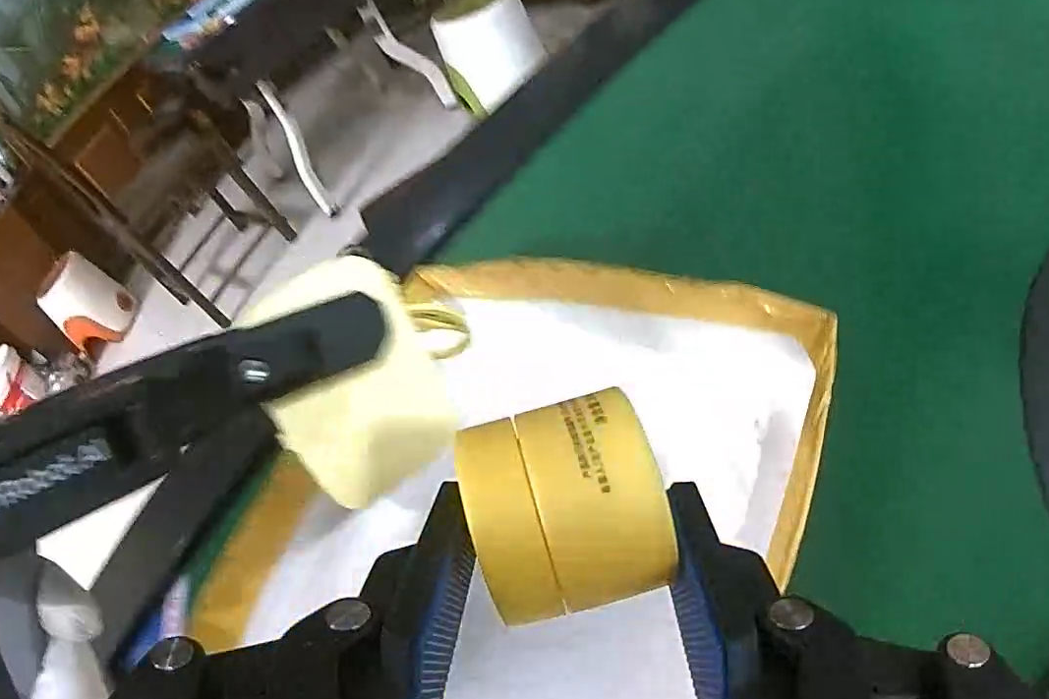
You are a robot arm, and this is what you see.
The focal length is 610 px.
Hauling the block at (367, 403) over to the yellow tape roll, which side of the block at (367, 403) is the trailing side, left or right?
left
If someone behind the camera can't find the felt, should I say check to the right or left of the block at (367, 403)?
right
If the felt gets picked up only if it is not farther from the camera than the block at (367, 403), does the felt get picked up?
no
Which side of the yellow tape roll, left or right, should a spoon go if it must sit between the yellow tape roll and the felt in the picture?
right
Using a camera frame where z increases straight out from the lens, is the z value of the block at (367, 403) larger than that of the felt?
no
